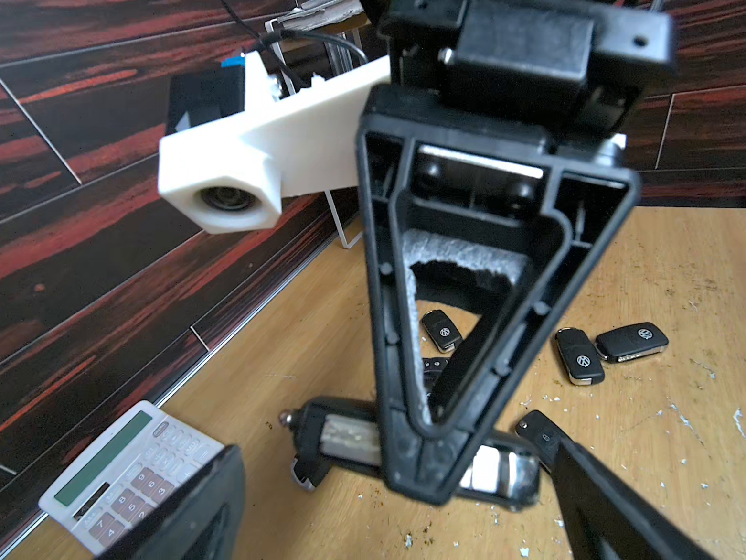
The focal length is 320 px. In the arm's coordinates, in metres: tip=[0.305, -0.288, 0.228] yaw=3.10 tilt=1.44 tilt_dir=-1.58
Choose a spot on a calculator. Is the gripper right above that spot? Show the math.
Calculator: pixel (124, 483)
Going straight down, the gripper lands at: (395, 458)
Gap right in the image ~ -0.344 m
Gap up in the image ~ 0.115 m, after correcting for the viewing angle (in raw pixels, the point is below the landing spot)
Image right, in the arm's axes = (cos(yaw), sin(yaw)) = (cos(3.10), sin(3.10)) = (-0.999, 0.042)
Image up, in the arm's axes = (-sin(yaw), cos(yaw)) = (-0.042, -0.999)
Move = gap right * image right + gap up * image up = -0.344 * (-0.999, 0.042) + 0.115 * (-0.042, -0.999) = (0.339, -0.129) m
Goal = tip + move = (0.305, -0.288) + (0.339, -0.129) = (0.644, -0.417) m
Distance to move = sqrt(0.339**2 + (-0.129)**2) = 0.363 m
Lined up (within 0.02 m)? 0.363 >= 0.02, so no
